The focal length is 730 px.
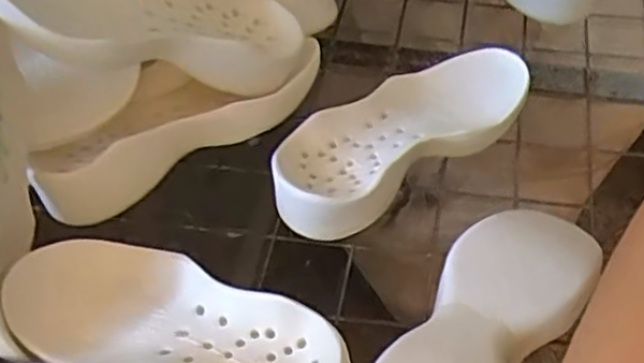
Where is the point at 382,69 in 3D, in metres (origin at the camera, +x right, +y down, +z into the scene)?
(0.062, -0.110, 0.728)

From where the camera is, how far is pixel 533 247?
0.54 m

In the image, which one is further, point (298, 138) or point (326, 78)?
point (326, 78)

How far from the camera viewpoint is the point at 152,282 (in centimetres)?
55.1

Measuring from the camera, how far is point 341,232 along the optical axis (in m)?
0.59

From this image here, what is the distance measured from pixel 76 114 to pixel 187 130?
10.1 cm

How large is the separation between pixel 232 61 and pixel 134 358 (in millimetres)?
236

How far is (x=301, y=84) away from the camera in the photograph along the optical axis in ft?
2.11

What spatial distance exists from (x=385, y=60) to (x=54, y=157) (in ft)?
1.03

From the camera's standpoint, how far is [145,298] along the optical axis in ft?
1.79

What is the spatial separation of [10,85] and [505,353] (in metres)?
0.42

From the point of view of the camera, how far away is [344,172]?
60.7 centimetres

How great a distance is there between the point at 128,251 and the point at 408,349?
222 millimetres

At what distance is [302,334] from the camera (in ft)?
1.65

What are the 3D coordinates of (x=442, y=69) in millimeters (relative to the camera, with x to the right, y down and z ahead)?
(116, -106, 689)

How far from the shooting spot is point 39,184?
0.58 m

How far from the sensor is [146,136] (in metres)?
0.58

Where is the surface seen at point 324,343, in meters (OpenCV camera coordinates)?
(0.003, 0.108, 0.489)

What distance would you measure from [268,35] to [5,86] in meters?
0.20

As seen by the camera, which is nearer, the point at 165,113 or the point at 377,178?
the point at 377,178
